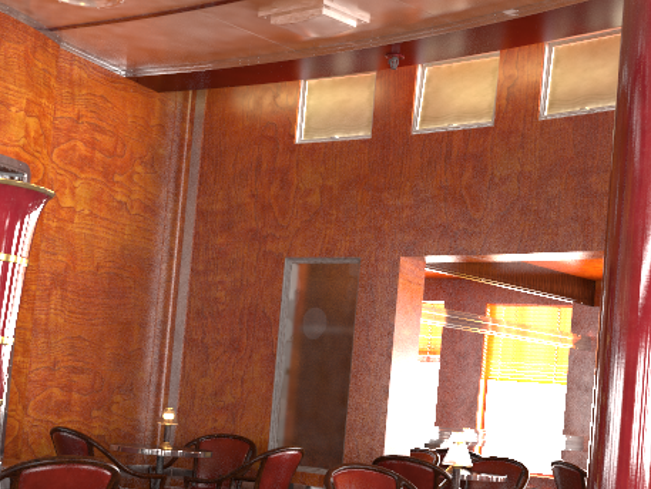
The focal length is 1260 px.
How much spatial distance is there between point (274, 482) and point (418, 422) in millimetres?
1415

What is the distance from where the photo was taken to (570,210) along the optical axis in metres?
7.18

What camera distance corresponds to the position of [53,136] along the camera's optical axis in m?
8.04

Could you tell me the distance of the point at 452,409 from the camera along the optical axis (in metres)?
8.72

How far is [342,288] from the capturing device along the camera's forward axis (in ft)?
27.6

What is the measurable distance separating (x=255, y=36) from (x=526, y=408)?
3614mm

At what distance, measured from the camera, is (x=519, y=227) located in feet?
24.4

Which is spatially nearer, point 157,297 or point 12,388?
point 12,388

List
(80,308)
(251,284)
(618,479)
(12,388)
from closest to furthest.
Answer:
(618,479) → (12,388) → (80,308) → (251,284)

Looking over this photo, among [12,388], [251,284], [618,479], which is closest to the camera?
[618,479]

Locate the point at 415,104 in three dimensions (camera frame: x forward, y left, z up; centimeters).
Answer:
(820, -58, 89)

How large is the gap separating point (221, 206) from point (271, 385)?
1.38 metres

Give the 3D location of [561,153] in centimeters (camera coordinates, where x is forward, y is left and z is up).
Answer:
(729, -136, 52)

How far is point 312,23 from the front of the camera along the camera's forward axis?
22.9 ft

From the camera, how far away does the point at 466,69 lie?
315 inches

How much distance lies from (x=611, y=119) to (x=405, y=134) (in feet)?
5.17

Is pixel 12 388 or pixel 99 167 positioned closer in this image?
pixel 12 388

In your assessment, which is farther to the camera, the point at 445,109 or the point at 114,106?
the point at 114,106

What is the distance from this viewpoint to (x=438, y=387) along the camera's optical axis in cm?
860

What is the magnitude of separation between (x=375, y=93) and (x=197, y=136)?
155 centimetres

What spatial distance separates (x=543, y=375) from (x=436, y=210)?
2.30m

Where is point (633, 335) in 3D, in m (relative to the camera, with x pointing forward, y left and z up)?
(2.99, -0.74, -0.22)

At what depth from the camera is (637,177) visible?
3.05m
